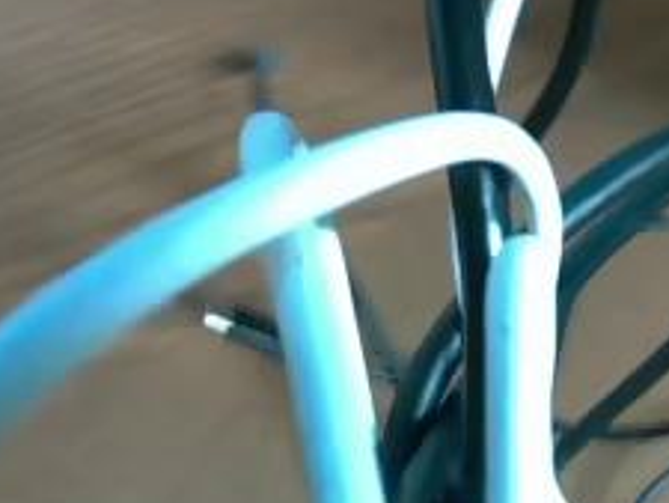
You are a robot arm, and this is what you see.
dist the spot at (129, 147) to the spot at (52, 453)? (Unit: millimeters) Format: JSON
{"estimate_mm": 121}
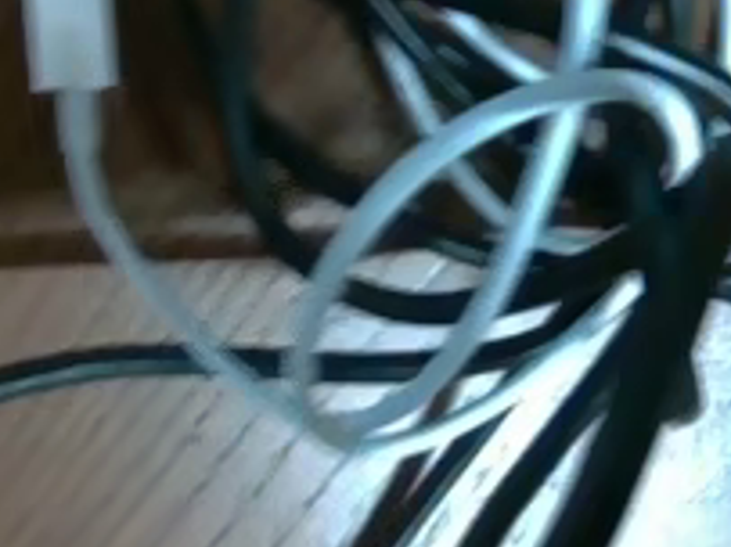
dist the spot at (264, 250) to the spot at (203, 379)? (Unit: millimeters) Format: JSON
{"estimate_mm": 22}
